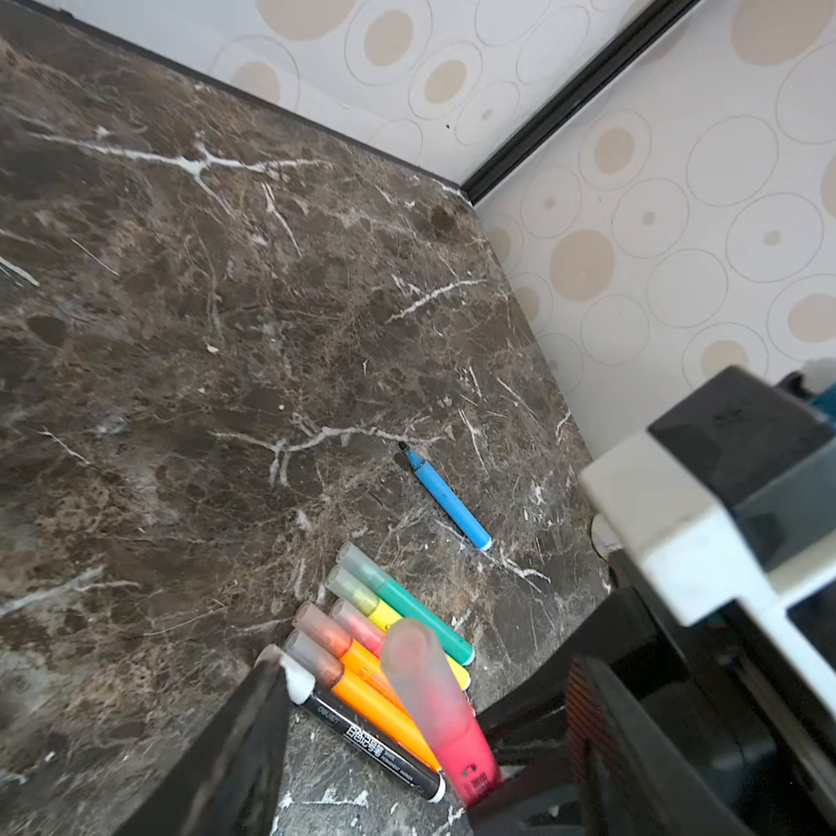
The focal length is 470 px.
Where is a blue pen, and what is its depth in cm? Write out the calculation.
Position in the image: (428, 474)
Opposite edges: (400, 442), (488, 548)
Apparent size = √((488 − 400)² + (548 − 442)²) = 138 px
Actual size ≈ 12.2 cm
Depth = focal length × actual size ÷ apparent size = 470 × 12.2 ÷ 138 = 41.6 cm
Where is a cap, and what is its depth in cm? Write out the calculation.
Position in the image: (316, 660)
Opposite edges: (290, 634), (337, 681)
Apparent size = √((337 − 290)² + (681 − 634)²) = 66 px
Actual size ≈ 3.8 cm
Depth = focal length × actual size ÷ apparent size = 470 × 3.8 ÷ 66 = 27.1 cm
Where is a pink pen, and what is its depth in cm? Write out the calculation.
Position in the image: (414, 660)
Opposite edges: (414, 723), (464, 698)
Apparent size = √((464 − 414)² + (723 − 698)²) = 56 px
Actual size ≈ 1.5 cm
Depth = focal length × actual size ÷ apparent size = 470 × 1.5 ÷ 56 = 12.6 cm
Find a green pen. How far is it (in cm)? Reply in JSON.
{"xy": [353, 559], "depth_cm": 31.1}
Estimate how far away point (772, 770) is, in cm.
12.3
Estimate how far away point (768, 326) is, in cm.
63.2
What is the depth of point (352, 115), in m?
0.574
